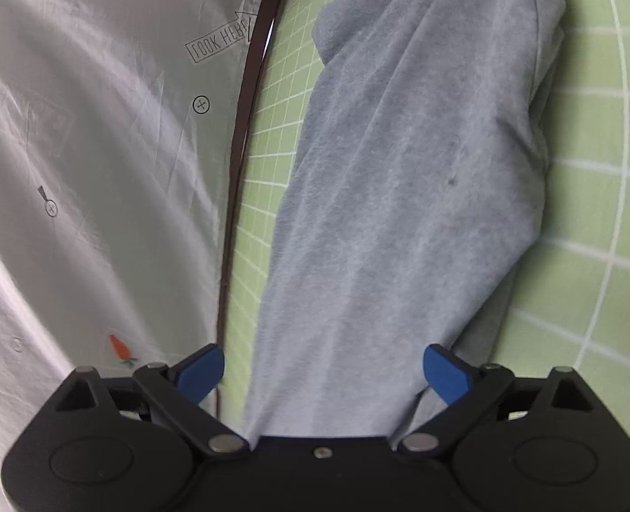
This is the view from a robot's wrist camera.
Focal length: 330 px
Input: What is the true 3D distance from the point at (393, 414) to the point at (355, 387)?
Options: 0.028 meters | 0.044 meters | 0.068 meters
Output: 0.044 meters
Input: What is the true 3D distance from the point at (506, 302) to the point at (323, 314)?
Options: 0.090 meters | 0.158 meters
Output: 0.158 meters
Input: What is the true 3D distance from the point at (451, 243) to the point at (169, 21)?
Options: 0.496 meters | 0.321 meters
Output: 0.496 meters
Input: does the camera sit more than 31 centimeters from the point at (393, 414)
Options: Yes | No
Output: No
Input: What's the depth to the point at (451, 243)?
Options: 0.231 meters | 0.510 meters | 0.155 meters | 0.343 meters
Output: 0.155 meters
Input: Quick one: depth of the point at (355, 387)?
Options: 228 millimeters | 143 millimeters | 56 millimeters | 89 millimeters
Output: 228 millimeters
